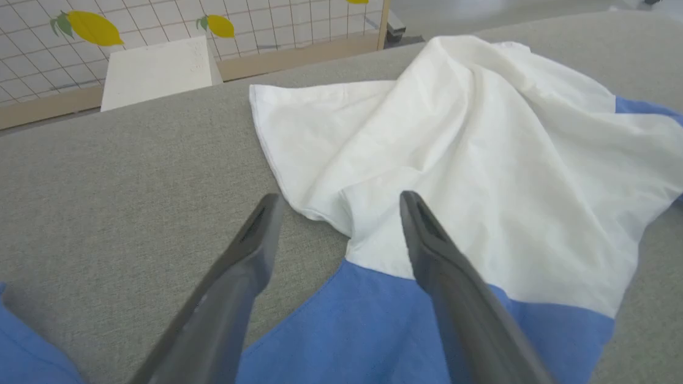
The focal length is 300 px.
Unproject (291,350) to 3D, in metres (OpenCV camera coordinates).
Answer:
(-0.026, 0.083, 0.159)

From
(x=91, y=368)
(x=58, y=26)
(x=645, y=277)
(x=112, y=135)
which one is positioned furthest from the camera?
(x=58, y=26)

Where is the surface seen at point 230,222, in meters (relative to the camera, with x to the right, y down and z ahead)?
(-0.076, 0.021, 0.203)

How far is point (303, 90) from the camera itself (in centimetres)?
27.0

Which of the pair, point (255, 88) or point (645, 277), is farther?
point (255, 88)

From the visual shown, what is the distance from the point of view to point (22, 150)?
243 mm

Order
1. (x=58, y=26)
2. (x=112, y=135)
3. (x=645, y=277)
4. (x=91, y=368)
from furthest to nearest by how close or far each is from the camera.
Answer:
(x=58, y=26), (x=112, y=135), (x=645, y=277), (x=91, y=368)

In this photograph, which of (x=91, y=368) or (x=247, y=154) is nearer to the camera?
(x=91, y=368)

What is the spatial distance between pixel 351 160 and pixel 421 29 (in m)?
0.978

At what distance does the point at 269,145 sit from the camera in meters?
0.235

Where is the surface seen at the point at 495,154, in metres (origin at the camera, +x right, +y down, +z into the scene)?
(0.112, -0.028, 0.222)

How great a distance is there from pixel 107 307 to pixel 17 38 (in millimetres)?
761

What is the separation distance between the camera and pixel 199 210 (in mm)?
208

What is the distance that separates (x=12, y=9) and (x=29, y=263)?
67.3 cm

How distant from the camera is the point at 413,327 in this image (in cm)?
16.8

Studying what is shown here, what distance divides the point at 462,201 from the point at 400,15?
1.041 m

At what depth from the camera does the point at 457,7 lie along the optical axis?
107.0cm

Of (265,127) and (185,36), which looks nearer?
(265,127)

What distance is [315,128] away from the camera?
0.245m

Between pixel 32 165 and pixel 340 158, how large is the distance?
261 millimetres

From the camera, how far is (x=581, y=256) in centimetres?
17.9

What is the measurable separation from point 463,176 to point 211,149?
19.4 cm

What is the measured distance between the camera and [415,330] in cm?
16.6
